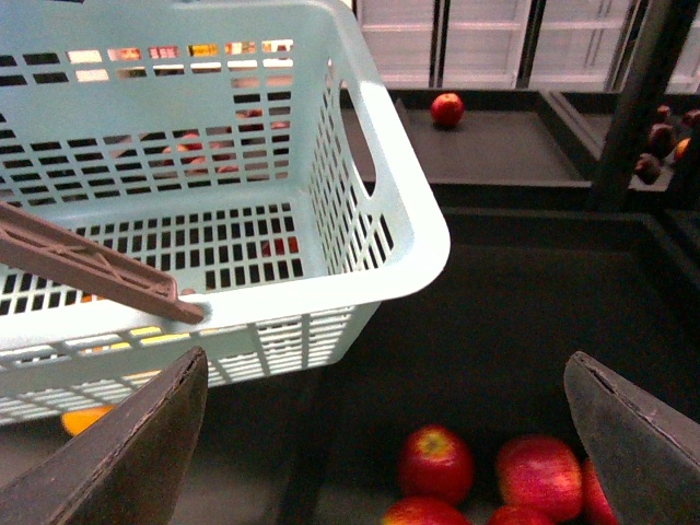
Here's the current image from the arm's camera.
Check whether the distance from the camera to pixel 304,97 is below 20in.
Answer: Yes
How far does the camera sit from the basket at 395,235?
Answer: 9.4in
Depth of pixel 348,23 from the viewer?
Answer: 12.9in
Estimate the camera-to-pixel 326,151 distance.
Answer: 14.3in
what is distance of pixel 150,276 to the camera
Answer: 6.8in
